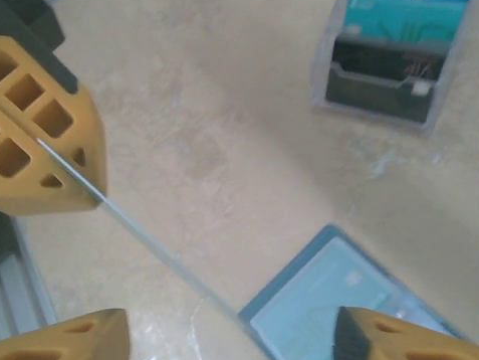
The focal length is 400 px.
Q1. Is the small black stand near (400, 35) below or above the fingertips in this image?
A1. above

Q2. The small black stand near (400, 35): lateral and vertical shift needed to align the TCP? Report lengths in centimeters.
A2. 13.2 cm right, 3.6 cm up

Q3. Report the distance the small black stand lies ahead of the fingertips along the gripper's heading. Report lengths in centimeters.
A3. 27.0 cm

